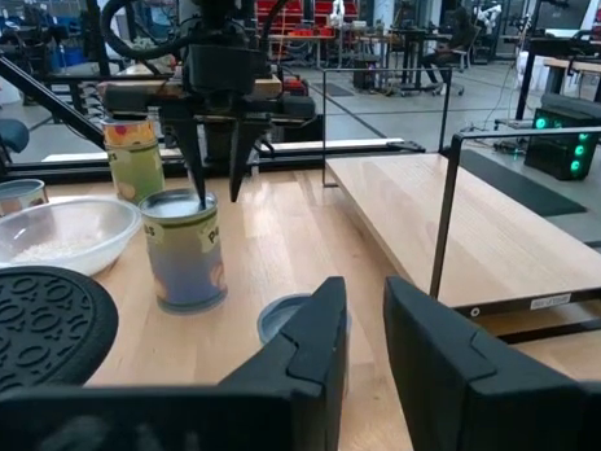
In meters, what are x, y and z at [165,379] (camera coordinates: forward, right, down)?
(0.320, -0.101, 0.115)

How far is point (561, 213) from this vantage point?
7.704 ft

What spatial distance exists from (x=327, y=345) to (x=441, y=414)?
2.2 cm

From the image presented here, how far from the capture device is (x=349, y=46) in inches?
172.22

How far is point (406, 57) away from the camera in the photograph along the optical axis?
4255mm

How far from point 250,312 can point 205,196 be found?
114mm

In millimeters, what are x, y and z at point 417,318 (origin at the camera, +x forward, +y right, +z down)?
(78, 22, 17)

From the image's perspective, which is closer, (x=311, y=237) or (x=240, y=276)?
(x=240, y=276)

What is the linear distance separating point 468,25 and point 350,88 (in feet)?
4.331

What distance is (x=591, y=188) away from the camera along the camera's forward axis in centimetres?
270.8

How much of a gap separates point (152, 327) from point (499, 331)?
11.92 inches

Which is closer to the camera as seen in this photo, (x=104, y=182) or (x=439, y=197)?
(x=439, y=197)

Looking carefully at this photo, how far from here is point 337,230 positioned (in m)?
0.543

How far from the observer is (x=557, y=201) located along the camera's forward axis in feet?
8.229

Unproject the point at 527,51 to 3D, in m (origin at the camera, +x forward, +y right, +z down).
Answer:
(3.184, 1.785, -1.366)

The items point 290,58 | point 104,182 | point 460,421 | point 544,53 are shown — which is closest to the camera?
point 460,421

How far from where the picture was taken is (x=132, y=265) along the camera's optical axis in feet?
1.555

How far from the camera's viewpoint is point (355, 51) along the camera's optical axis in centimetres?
438.1

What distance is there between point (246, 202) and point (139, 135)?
16.9 cm

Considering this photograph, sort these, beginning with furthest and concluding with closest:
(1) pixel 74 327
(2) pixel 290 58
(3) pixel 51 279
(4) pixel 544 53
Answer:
(2) pixel 290 58, (4) pixel 544 53, (3) pixel 51 279, (1) pixel 74 327

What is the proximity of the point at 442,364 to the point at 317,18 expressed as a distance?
475.8 cm

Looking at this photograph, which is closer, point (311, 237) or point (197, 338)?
point (197, 338)

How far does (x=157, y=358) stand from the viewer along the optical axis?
0.340 metres
